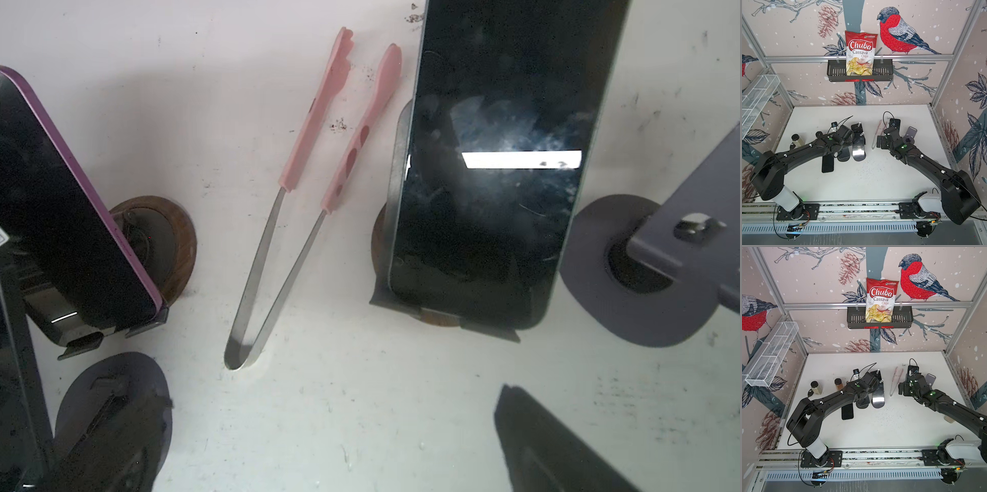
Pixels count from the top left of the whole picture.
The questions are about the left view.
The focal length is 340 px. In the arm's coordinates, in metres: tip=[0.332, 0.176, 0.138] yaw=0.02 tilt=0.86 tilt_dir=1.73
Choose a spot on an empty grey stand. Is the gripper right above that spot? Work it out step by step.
Empty grey stand: pixel (692, 248)
Spot straight below the gripper: (363, 378)
Offset right in the picture: about 0.153 m
Offset up in the picture: about 0.053 m
Picture right, in the arm's axes = (cos(yaw), sin(yaw)) = (cos(0.02), sin(0.02)) = (1.000, 0.020)
Picture up, in the arm's axes = (-sin(yaw), cos(yaw)) = (-0.020, 1.000)
Move = offset right * picture right + offset up * picture up = 0.153 * (1.000, 0.020) + 0.053 * (-0.020, 1.000) = (0.152, 0.056) m
Goal = tip + move = (0.332, 0.176) + (0.152, 0.056) = (0.484, 0.232) m
Length of the move = sqrt(0.152^2 + 0.056^2) = 0.162 m
Lined up (within 0.02 m)? 0.162 >= 0.02, so no
